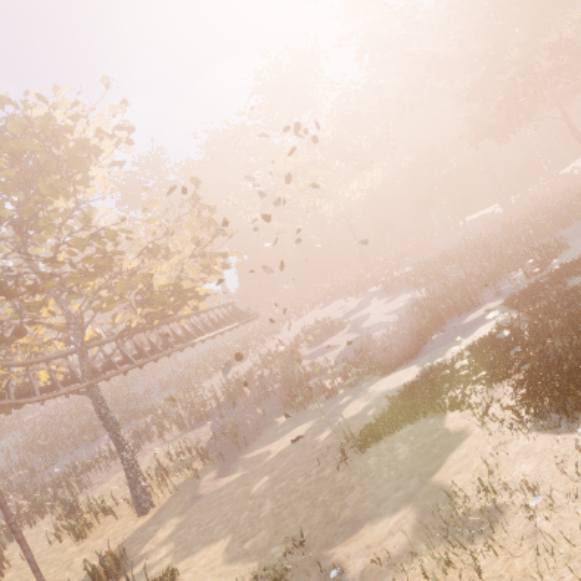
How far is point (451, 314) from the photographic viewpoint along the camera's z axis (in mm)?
27609

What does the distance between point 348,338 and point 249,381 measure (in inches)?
319

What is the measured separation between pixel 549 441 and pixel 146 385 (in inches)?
2047

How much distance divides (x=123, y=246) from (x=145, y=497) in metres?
56.8

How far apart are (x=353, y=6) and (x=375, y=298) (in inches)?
1410

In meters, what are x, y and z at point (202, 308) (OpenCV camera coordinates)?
(-4.99, 0.95, 29.65)

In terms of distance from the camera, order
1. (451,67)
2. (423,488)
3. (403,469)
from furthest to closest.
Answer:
1. (451,67)
2. (403,469)
3. (423,488)

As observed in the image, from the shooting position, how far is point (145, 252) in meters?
22.0

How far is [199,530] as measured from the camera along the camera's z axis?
702 inches

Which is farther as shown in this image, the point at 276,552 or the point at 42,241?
the point at 42,241

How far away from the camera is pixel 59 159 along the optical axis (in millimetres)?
23455

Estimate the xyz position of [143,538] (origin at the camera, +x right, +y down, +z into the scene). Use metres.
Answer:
(-5.63, 9.84, 21.16)

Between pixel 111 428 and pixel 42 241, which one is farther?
pixel 111 428

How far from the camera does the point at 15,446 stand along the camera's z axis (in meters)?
51.9

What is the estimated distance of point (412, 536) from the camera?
958 cm

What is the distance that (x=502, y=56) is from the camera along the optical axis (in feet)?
125

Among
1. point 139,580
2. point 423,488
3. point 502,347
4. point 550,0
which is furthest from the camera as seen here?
point 550,0

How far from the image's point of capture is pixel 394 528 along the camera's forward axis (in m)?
10.3

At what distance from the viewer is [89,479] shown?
1262 inches

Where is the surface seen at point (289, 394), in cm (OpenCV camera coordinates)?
(18, 579, 2787)

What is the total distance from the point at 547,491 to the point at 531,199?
170 ft

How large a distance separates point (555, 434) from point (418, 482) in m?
3.74

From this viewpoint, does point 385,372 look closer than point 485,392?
No
